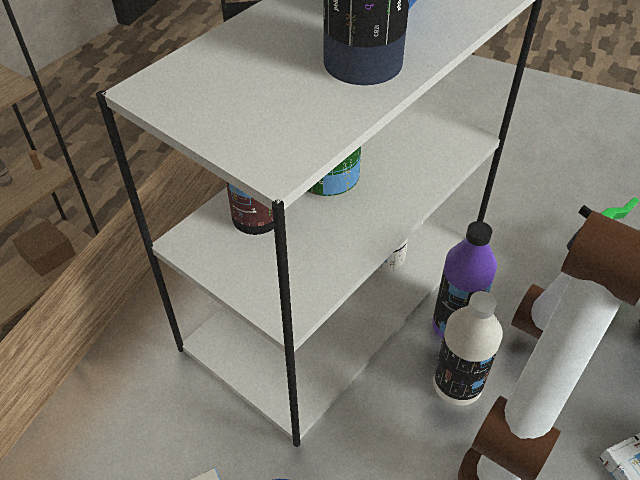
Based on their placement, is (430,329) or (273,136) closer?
(273,136)

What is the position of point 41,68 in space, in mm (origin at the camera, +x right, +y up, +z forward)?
(-1182, 728, 2780)

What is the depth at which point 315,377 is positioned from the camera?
0.889 metres

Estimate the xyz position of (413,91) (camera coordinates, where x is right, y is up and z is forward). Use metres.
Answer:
(0.085, 0.136, 0.599)

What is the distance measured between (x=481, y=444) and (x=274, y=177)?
378 mm

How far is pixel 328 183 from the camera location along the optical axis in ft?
2.588

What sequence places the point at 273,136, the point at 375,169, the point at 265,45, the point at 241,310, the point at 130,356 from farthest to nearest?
the point at 130,356 → the point at 375,169 → the point at 241,310 → the point at 265,45 → the point at 273,136

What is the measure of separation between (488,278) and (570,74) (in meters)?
2.197

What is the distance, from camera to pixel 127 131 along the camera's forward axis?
8.219 feet

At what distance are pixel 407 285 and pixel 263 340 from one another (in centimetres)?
23.3

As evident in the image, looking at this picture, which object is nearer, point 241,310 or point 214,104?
point 214,104

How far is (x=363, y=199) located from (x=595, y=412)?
0.421m

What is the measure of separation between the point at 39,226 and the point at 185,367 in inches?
53.64

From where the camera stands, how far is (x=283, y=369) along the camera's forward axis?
0.897 metres

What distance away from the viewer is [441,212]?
1.105m

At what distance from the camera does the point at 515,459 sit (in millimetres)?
676

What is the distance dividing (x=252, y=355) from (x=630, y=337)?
54.2 centimetres

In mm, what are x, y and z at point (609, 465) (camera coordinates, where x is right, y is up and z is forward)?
(357, -278, 807)

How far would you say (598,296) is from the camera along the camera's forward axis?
60.3 cm

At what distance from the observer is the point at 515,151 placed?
1.204 m

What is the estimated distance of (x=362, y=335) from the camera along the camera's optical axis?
3.059 feet

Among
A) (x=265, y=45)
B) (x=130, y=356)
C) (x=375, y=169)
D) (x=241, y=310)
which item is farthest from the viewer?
(x=130, y=356)
